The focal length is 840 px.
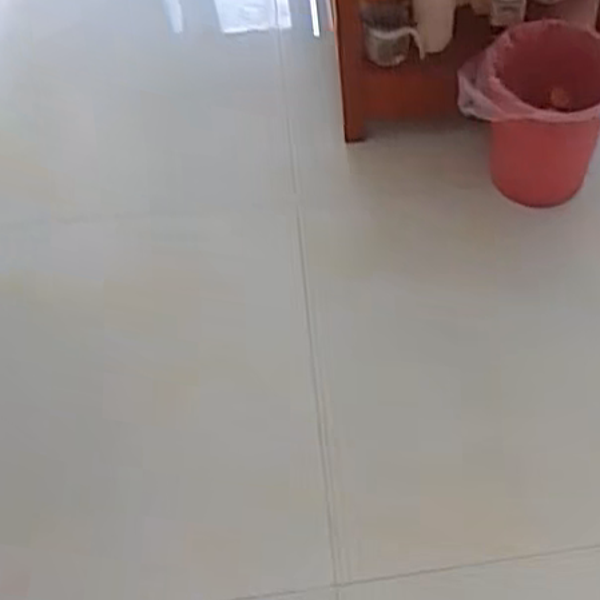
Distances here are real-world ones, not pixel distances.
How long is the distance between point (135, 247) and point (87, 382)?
273mm

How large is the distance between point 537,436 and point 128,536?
101.7cm

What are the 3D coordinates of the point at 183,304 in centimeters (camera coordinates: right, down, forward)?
(-20.9, 1.4, 166.7)

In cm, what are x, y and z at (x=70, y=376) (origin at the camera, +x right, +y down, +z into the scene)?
(-40.8, 14.7, 164.4)

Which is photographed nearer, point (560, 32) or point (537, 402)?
point (560, 32)

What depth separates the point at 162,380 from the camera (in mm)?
1649

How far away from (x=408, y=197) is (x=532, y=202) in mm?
290

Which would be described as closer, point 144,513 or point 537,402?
point 144,513

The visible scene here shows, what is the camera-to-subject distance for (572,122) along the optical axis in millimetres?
1505

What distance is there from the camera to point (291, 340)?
1651mm

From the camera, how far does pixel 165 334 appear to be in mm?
1656

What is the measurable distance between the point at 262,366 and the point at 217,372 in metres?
0.085

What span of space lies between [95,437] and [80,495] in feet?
0.351

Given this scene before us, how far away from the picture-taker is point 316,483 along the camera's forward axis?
1616 millimetres

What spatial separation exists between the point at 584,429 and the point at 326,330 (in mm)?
716

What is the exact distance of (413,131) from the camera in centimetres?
175.2

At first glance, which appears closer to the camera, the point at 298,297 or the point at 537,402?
the point at 298,297

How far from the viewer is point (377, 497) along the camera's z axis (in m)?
1.586

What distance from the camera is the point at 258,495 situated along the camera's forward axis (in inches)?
63.61

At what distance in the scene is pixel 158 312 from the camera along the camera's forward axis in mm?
1664

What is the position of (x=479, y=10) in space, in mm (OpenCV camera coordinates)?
(358, -566, 1703)
